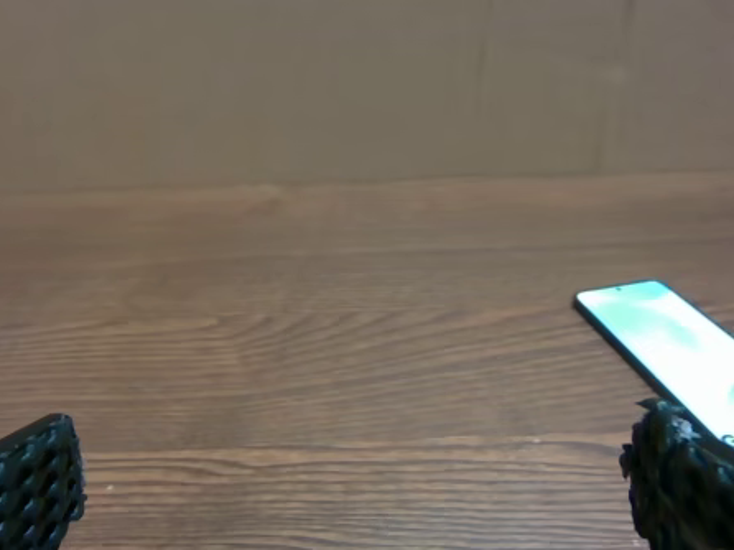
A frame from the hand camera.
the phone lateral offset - 22.6 centimeters right
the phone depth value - 32.9 centimeters
